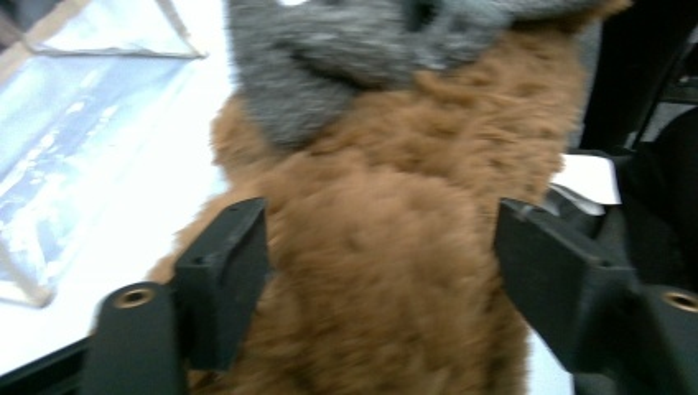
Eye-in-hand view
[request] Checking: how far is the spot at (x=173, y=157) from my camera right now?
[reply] The camera is 27.4 centimeters from the spot at (x=173, y=157).
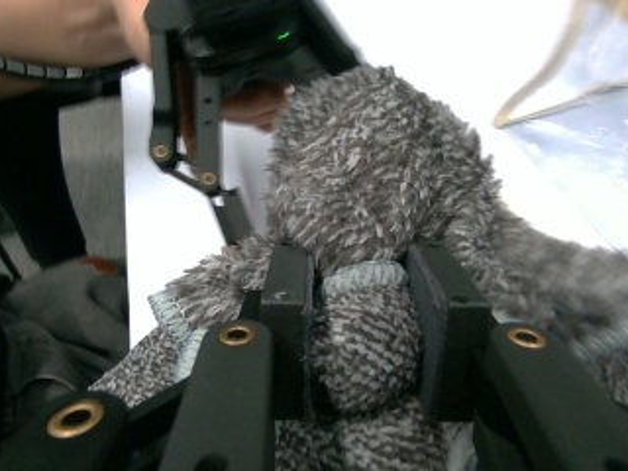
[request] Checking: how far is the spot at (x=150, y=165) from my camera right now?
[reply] The camera is 33.6 centimeters from the spot at (x=150, y=165).
